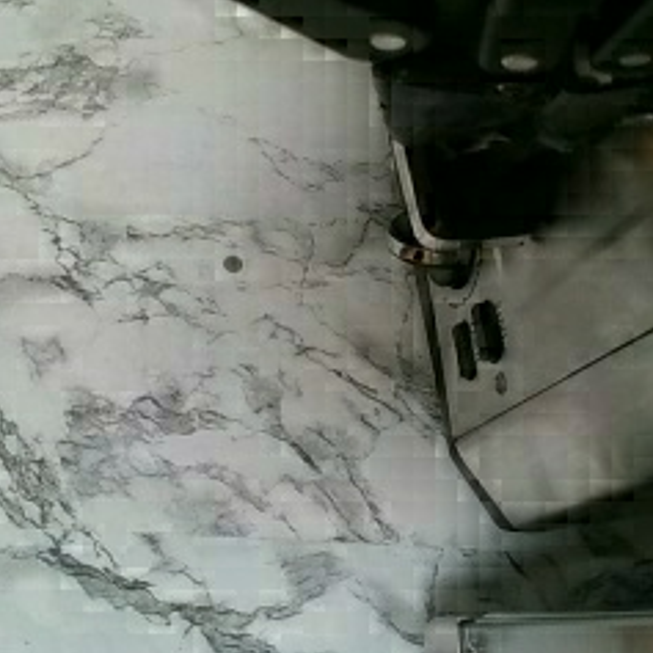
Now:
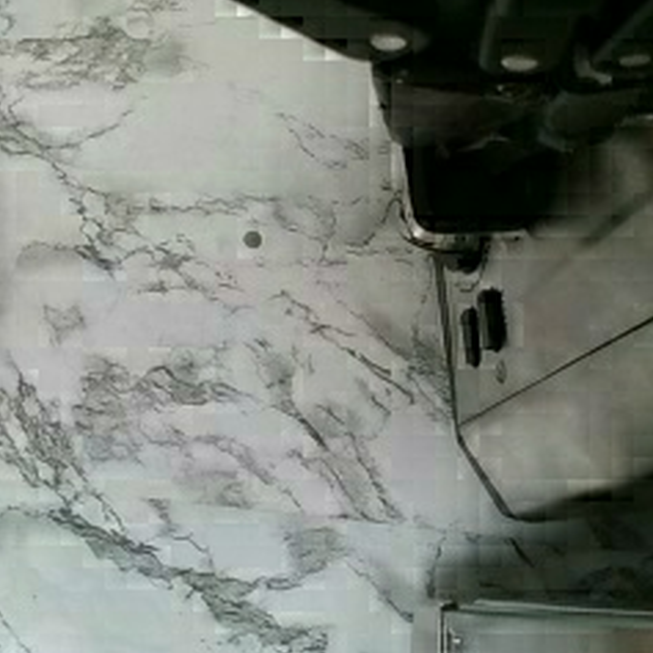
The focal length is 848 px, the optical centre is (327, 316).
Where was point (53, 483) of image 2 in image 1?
[40, 522]
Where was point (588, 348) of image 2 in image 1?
[599, 354]
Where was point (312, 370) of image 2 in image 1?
[300, 393]
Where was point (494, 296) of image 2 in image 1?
[489, 308]
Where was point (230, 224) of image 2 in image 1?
[208, 249]
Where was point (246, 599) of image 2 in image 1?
[246, 630]
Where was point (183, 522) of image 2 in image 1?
[177, 555]
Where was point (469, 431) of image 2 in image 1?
[467, 444]
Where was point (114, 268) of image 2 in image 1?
[93, 298]
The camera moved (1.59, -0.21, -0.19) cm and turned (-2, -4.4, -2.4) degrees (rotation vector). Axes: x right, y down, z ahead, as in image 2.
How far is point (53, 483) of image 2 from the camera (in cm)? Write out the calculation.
In image 1: (40, 522)
Lens distortion: small
Corrected for the turn = (40, 522) rotated by (2, 4.4, 2.4) degrees = (105, 476)
Disparity in x = 105 − 53 = 52 px
Pixels from centre = 105 − 327 = -222 px
Depth = (focal length × move right − pixels from centre × move ahead) ÷ disparity = (848 × 1.59 − (-222) × (-0.19)) ÷ 52 = (1348.32 − 42.18) ÷ 52 = 1306.14 ÷ 52 = 25.1 cm
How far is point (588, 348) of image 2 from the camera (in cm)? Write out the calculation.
In image 1: (599, 354)
Lens distortion: small
Corrected for the turn = (599, 354) rotated by (2, 4.4, 2.4) degrees = (671, 338)
Disparity in x = 671 − 588 = 83 px
Pixels from centre = 671 − 327 = 344 px
Depth = (focal length × move right − pixels from centre × move ahead) ÷ disparity = (848 × 1.59 − 344 × (-0.19)) ÷ 83 = (1348.32 − (-65.36)) ÷ 83 = 1413.68 ÷ 83 = 17.0 cm
